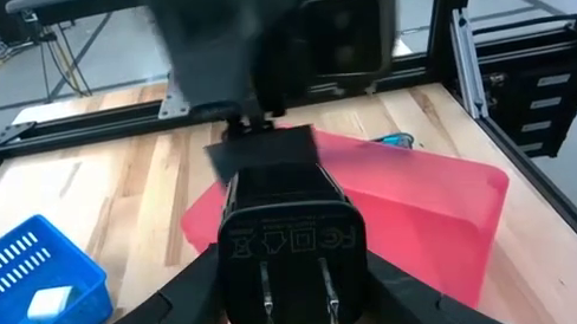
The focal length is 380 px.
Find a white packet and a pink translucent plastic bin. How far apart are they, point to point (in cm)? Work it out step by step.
White packet: pixel (49, 303), depth ≈ 35.8 cm
Pink translucent plastic bin: pixel (427, 203), depth ≈ 41.0 cm
Offset across the image ≈ 39.0 cm
Depth offset = 41.0 - 35.8 = 5.2 cm
Distance = sqrt(offset across the image^2 + depth offset^2) = sqrt(39.0^2 + 5.2^2) = 39.3 cm
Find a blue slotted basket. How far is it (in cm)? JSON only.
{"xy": [1, 273], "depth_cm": 41.1}
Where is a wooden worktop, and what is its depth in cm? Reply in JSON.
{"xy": [108, 192], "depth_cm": 52.8}
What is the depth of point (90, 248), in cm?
45.3
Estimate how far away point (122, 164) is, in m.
0.57
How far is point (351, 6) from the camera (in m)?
0.18
